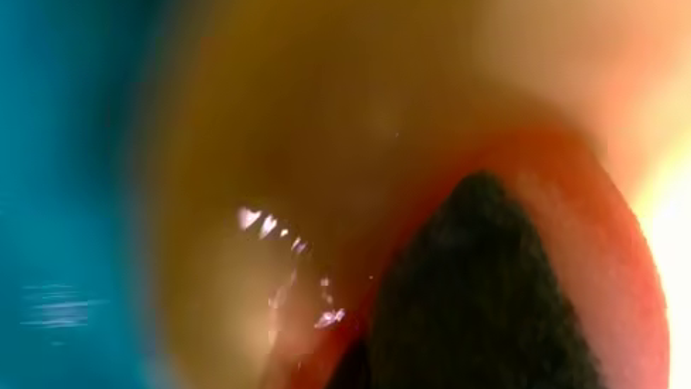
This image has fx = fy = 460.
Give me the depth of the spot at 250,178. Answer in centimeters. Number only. 7.7
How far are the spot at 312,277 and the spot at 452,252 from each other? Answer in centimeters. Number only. 2.7
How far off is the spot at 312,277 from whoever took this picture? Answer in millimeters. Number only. 86
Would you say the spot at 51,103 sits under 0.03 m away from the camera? No
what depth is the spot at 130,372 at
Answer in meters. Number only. 0.106
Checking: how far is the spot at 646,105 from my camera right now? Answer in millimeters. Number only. 66
